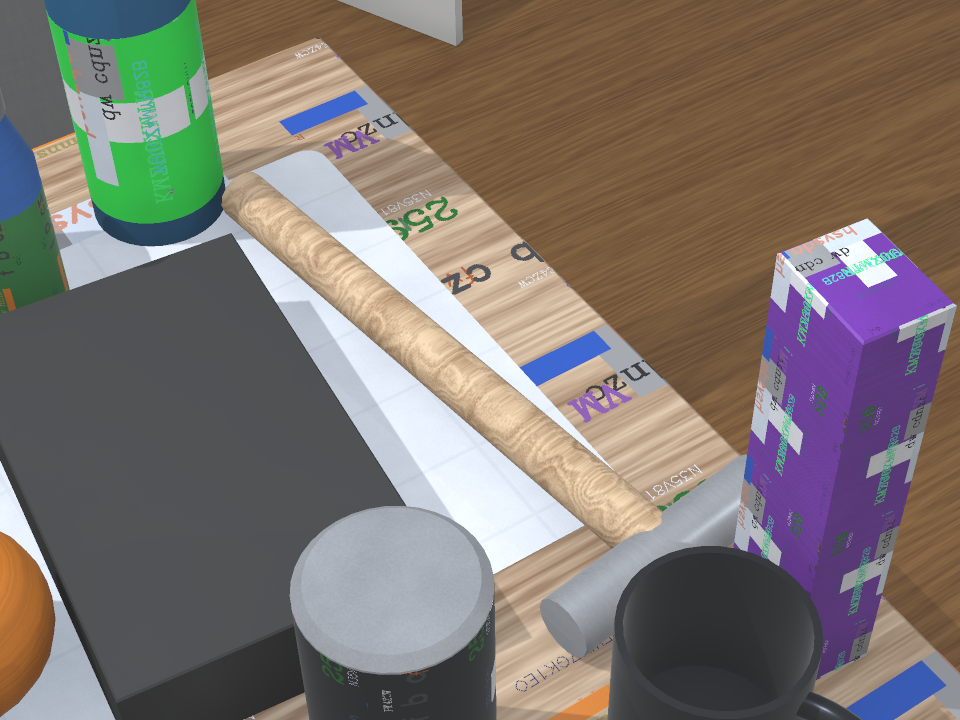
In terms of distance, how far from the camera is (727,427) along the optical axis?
161.3 cm

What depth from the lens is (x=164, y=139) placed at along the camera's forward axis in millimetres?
801

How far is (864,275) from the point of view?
546 millimetres

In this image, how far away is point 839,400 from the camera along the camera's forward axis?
21.70 inches

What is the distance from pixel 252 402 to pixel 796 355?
24.5cm

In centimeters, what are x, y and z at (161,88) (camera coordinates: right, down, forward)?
(-14.3, -12.2, 78.2)

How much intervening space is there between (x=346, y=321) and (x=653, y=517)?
192mm

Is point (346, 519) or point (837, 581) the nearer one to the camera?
point (346, 519)

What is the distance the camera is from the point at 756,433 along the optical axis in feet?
2.012

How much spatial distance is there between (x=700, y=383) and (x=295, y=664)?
1.040 metres

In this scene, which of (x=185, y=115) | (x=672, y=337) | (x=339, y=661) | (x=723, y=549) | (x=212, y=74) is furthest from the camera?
(x=212, y=74)

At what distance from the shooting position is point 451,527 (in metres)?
0.571

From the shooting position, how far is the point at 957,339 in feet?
5.530

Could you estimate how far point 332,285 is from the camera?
0.795 m

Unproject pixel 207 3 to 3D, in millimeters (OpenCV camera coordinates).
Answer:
(-328, -429, 2089)

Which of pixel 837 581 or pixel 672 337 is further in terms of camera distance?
pixel 672 337

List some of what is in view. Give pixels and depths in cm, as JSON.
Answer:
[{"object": "box", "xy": [841, 422], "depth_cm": 55.5}]

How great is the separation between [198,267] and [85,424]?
0.323 ft
